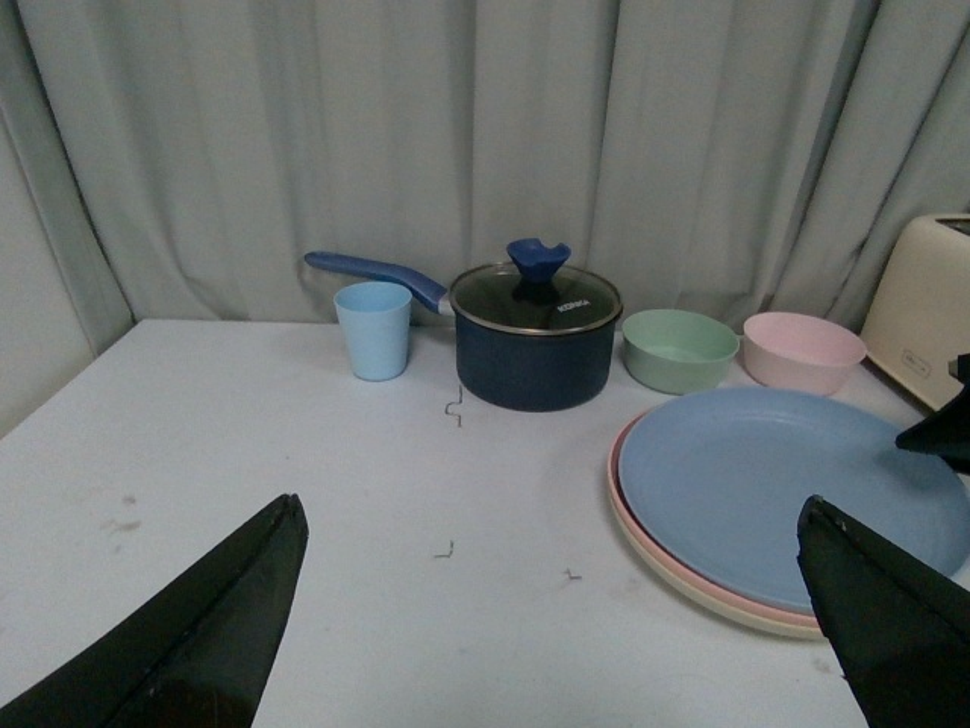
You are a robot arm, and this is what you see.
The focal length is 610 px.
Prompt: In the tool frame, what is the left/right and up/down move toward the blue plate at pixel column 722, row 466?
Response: right: 18.8 centimetres, down: 24.7 centimetres

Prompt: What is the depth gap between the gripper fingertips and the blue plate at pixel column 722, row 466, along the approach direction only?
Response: approximately 31.6 centimetres

